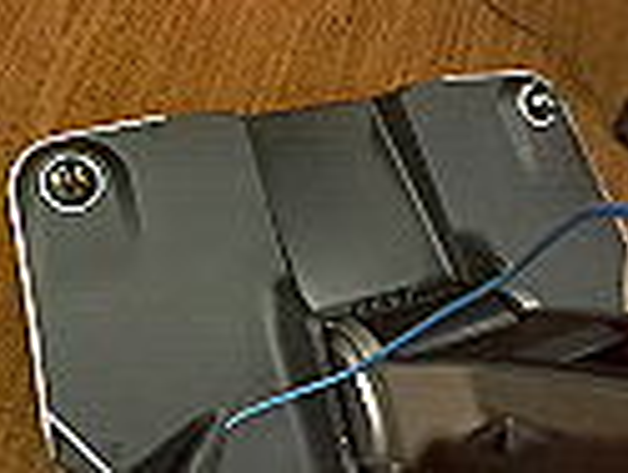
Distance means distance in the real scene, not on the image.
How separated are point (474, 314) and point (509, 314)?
3.1cm

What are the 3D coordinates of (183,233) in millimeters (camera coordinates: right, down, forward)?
(-123, -2, 423)

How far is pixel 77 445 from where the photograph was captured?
1.170 ft

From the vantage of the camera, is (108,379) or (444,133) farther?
(444,133)

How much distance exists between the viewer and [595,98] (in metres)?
0.98

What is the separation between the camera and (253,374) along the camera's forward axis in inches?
15.68

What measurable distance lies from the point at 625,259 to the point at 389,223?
11.68 inches

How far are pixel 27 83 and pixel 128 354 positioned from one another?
20.05 inches

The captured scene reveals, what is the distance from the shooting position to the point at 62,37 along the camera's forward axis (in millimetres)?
677

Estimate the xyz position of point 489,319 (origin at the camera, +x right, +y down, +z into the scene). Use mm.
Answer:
(142, 67, 376)

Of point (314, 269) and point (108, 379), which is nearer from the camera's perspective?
point (108, 379)

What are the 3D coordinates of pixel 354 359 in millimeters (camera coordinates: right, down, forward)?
(30, 95, 352)

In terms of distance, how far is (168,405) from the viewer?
0.38 meters

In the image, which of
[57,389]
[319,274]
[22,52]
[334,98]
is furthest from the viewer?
[334,98]

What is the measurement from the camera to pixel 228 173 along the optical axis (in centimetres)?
45.0

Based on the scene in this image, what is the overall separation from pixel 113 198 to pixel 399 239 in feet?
0.98

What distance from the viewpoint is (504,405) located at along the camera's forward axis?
25.4 cm

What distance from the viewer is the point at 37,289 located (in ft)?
1.24

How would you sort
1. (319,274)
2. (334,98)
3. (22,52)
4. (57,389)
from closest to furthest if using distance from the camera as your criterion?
1. (57,389)
2. (319,274)
3. (22,52)
4. (334,98)

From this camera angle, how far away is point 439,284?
19.68 inches

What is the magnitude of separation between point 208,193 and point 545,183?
40.0 centimetres

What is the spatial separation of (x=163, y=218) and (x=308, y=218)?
15.2 cm

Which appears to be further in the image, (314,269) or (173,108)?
(173,108)
